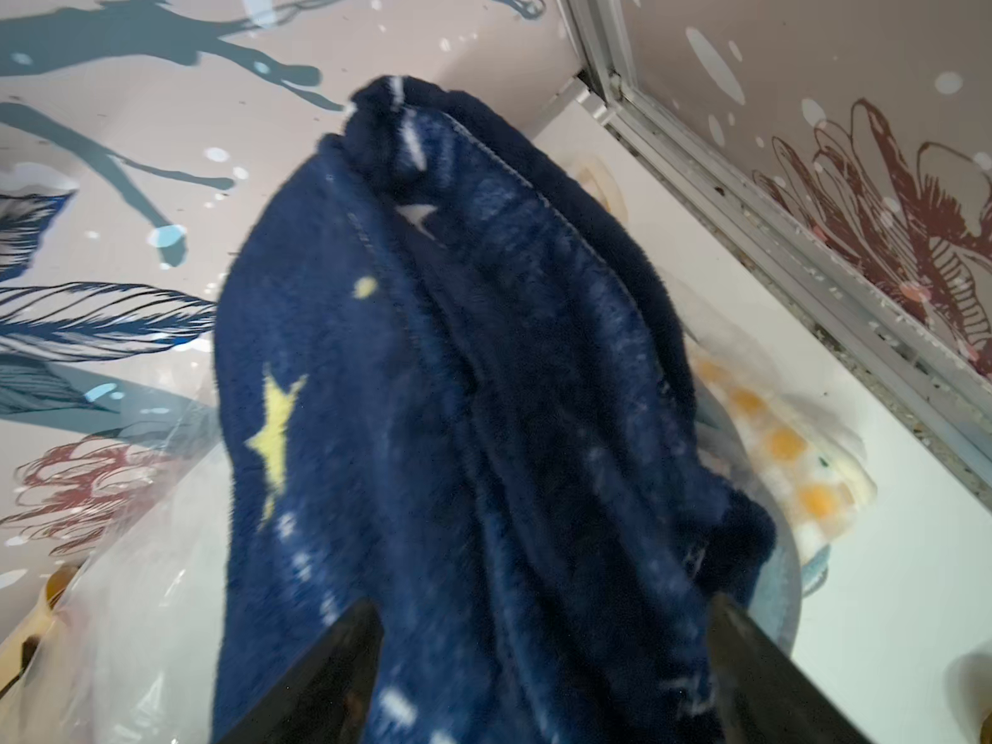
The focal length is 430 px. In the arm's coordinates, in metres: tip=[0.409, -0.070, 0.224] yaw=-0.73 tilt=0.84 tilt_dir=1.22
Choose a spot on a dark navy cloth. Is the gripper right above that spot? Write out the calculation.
Dark navy cloth: at (410, 340)
Where the gripper would land: (662, 552)
Gap right in the image ≈ -0.069 m
Gap up in the image ≈ 0.083 m
Image right, in the arm's axes = (cos(yaw), sin(yaw)) = (cos(-0.73), sin(-0.73)) = (0.745, -0.667)
Image up, in the arm's axes = (-sin(yaw), cos(yaw)) = (0.667, 0.745)
Move = gap right × image right + gap up × image up = -0.069 × (0.745, -0.667) + 0.083 × (0.667, 0.745) = (0.004, 0.108) m
Goal = tip + move = (0.409, -0.070) + (0.004, 0.108) = (0.413, 0.038) m
Distance to move = √(0.004² + 0.108²) = 0.108 m
Lined up (within 0.02 m)? 0.108 ≥ 0.02, so no
